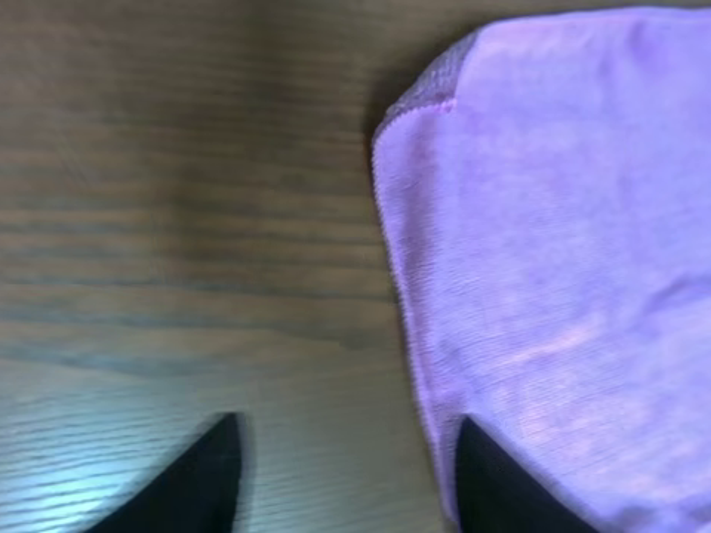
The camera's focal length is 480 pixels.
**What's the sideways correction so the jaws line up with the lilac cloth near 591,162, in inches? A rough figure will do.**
right by 5 in

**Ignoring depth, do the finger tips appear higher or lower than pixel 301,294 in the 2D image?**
lower

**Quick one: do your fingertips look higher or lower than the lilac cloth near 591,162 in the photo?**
lower

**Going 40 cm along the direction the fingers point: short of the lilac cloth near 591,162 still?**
nope

